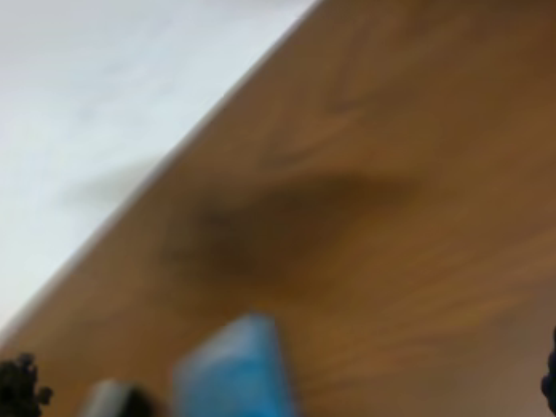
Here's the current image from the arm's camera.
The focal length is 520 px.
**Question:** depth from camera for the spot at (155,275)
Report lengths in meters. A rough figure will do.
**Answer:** 0.68 m

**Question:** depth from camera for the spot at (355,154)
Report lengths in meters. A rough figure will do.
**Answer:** 0.51 m

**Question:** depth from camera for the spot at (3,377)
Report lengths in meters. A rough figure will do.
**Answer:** 0.09 m

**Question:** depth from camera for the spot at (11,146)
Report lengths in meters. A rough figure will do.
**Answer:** 0.52 m

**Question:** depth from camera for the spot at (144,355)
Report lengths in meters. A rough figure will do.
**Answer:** 0.69 m

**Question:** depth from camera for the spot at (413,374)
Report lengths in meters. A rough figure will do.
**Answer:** 0.47 m

